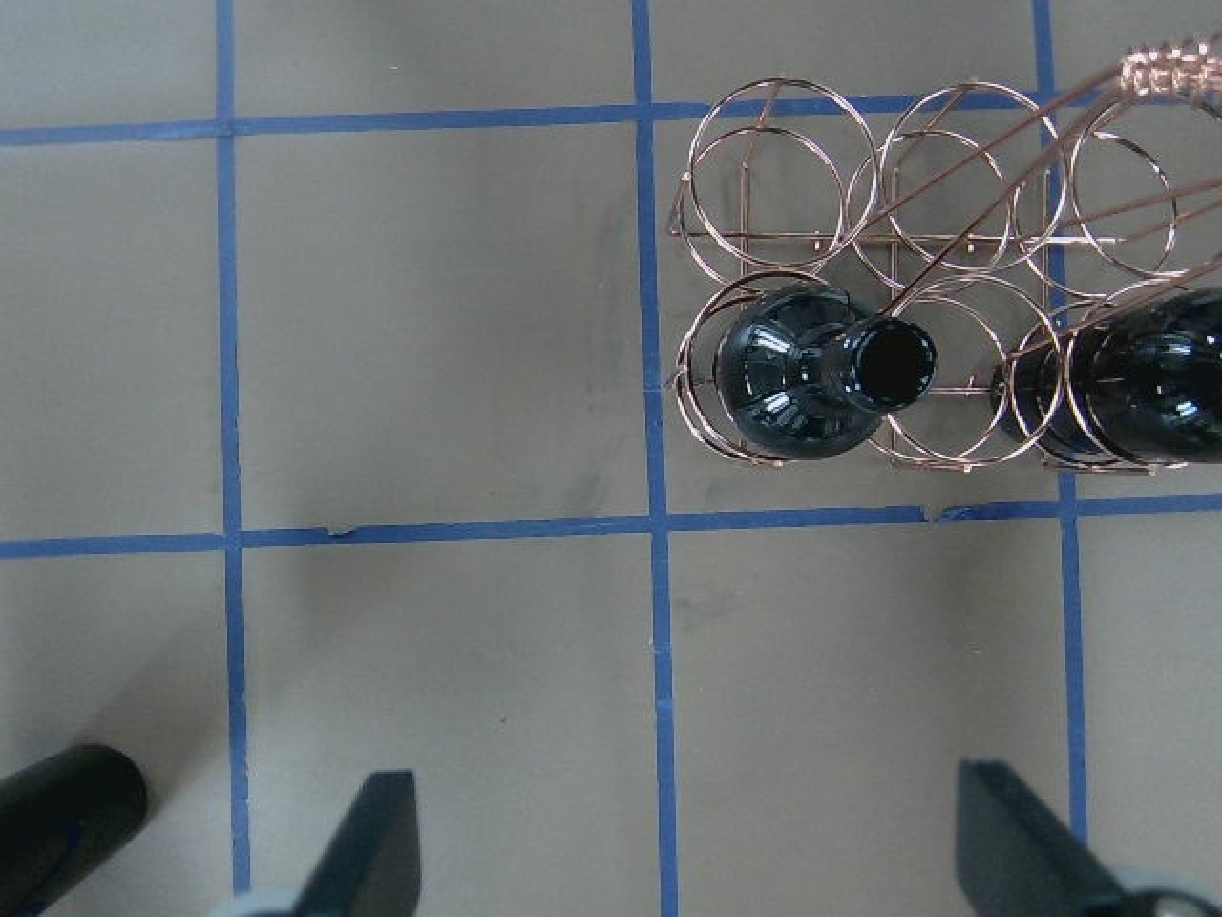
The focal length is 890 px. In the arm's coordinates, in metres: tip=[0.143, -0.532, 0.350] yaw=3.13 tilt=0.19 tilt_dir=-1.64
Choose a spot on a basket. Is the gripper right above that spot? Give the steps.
Basket: at (898, 249)
Going straight down, the gripper lands at: (632, 605)
Offset right in the image ≈ 0.158 m
Offset up in the image ≈ 0.201 m
Image right, in the arm's axes = (cos(yaw), sin(yaw)) = (cos(3.13), sin(3.13)) = (-1.000, 0.012)
Image up, in the arm's axes = (-sin(yaw), cos(yaw)) = (-0.012, -1.000)
Move = offset right · image right + offset up · image up = 0.158 · (-1.000, 0.012) + 0.201 · (-0.012, -1.000) = (-0.160, -0.199) m
Goal = tip + move = (0.143, -0.532) + (-0.160, -0.199) = (-0.017, -0.731) m
Length of the move = √((-0.160)² + (-0.199)²) = 0.255 m
Lined up (within 0.02 m)? 0.255 ≥ 0.02, so no
